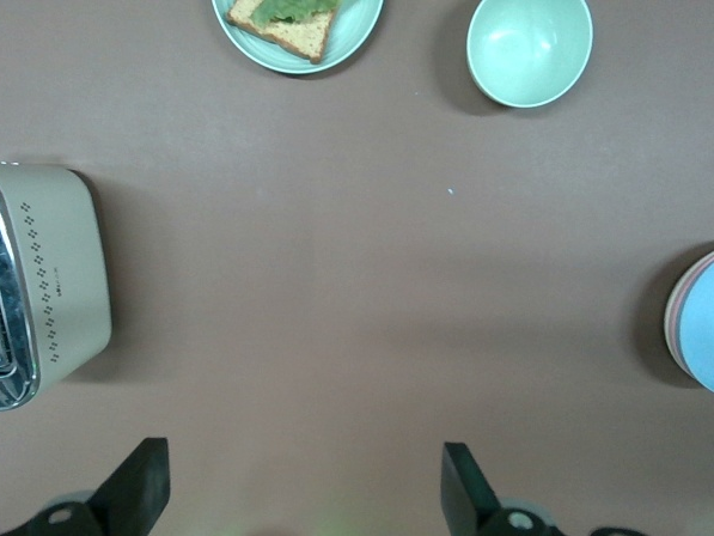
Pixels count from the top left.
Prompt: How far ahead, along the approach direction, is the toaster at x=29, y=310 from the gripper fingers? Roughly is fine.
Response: Estimated 29 cm.

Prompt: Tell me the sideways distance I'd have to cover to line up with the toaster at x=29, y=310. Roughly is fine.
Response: From here, 29 cm to the left.

